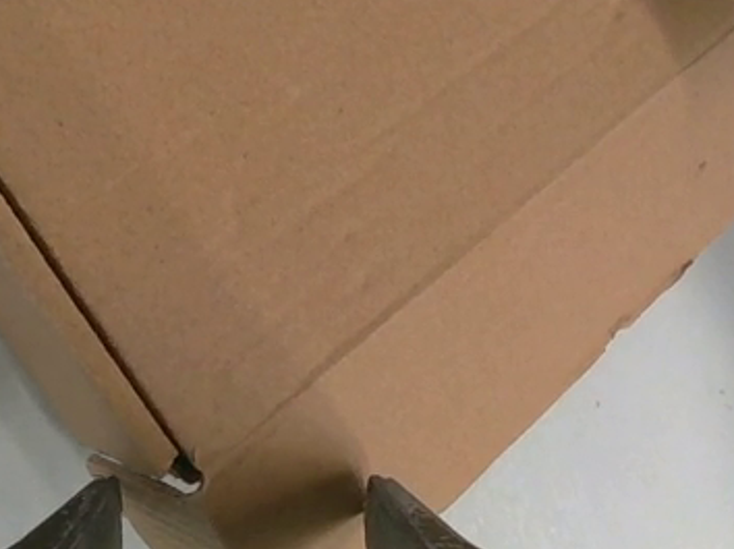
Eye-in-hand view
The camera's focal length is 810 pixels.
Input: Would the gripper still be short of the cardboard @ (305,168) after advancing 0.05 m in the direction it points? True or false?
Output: False
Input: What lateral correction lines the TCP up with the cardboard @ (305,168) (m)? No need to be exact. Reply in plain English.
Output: Lining my fingers up with the cardboard @ (305,168) takes a sideways move of 0.01 m right.
